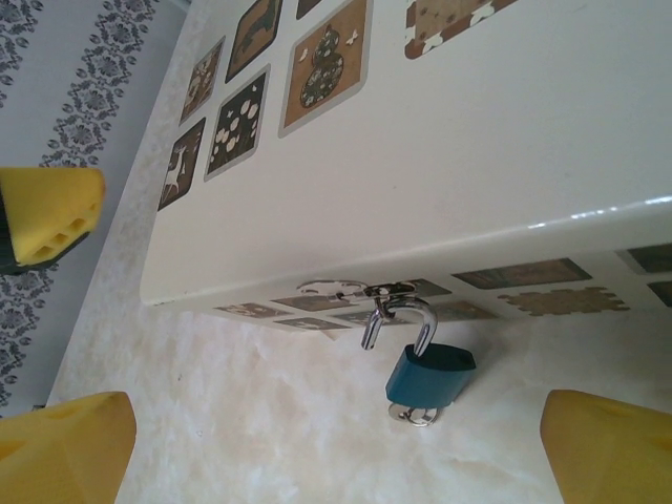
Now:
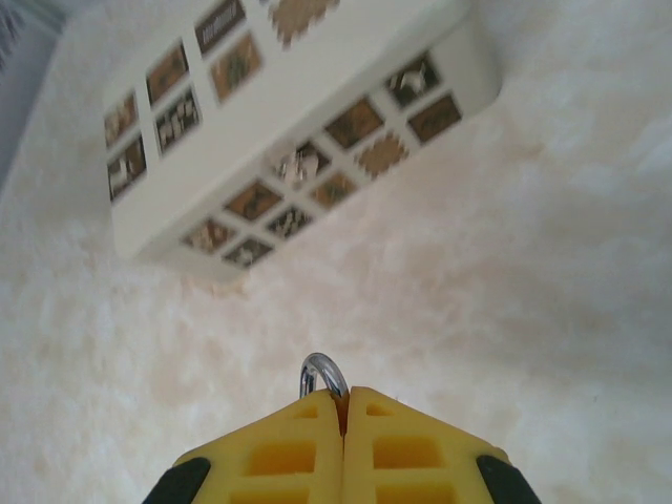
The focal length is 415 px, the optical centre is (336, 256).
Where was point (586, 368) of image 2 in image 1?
out of view
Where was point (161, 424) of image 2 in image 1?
[221, 477]
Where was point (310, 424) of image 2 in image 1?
on the gripper
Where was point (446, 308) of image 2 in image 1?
out of view
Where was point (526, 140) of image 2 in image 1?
out of view
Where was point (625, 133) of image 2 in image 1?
out of view
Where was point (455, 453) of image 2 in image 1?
on the gripper
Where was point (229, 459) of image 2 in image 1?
on the gripper
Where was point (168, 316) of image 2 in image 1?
[243, 338]
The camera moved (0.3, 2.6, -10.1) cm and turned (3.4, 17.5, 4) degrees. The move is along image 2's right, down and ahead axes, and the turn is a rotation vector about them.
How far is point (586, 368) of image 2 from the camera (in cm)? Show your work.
Match in image 1: out of view, so can't triangulate
Estimated depth: about 18.4 cm
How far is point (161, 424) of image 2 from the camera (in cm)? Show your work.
Match in image 1: (221, 477)
Lens distortion: small
Without the rotation = (221, 477) rotated by (-3.4, -17.5, -4) degrees = (80, 559)
Disparity in y = 559 - 424 = 135 px
Pixels from centre = 559 - 256 = 303 px
Depth = (focal length * move down - pixels from centre * move ahead) / disparity = (415 * 2.6 - 303 * (-10.1)) / 135 = (1079 - (-3060.3)) / 135 = 4139.3 / 135 = 30.7 cm
